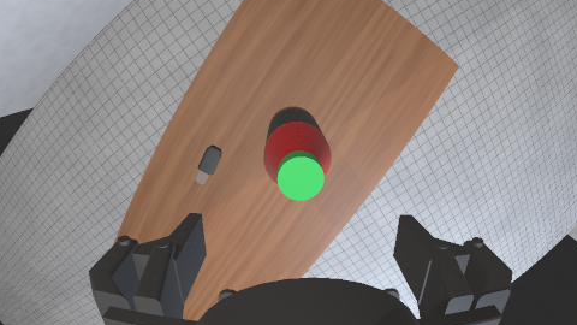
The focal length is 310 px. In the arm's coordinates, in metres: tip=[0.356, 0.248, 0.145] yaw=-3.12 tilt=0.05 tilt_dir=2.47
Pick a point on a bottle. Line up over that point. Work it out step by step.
Bottle: pixel (299, 164)
Where the gripper would land: (294, 174)
Error right in the picture ≈ 0.003 m
Error up in the picture ≈ 0.007 m
Picture right, in the arm's axes = (cos(yaw), sin(yaw)) = (cos(-3.12), sin(-3.12)) = (-1.000, -0.022)
Picture up, in the arm's axes = (-sin(yaw), cos(yaw)) = (0.022, -1.000)
Move = error right · picture right + error up · picture up = 0.003 · (-1.000, -0.022) + 0.007 · (0.022, -1.000) = (-0.003, -0.007) m
Target = tip + move = (0.356, 0.248) + (-0.003, -0.007) = (0.353, 0.241) m
Distance to move = √((-0.003)² + (-0.007)²) = 0.008 m
Lined up already (within 0.02 m)? 0.008 < 0.02, so yes
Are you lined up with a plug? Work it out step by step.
Plug: pixel (208, 164)
Where the gripper would land: (294, 174)
Error right in the picture ≈ -0.088 m
Error up in the picture ≈ -0.038 m (measured parallel to the ground, though from here the point appears above the landing spot)
Picture right, in the arm's axes = (cos(yaw), sin(yaw)) = (cos(-3.12), sin(-3.12)) = (-1.000, -0.022)
Picture up, in the arm's axes = (-sin(yaw), cos(yaw)) = (0.022, -1.000)
Move = error right · picture right + error up · picture up = -0.088 · (-1.000, -0.022) + (-0.038) · (0.022, -1.000) = (0.087, 0.040) m
Target = tip + move = (0.356, 0.248) + (0.087, 0.040) = (0.443, 0.288) m
Distance to move = √(0.087² + 0.040²) = 0.096 m
Lined up (within 0.02 m)? 0.096 ≥ 0.02, so no
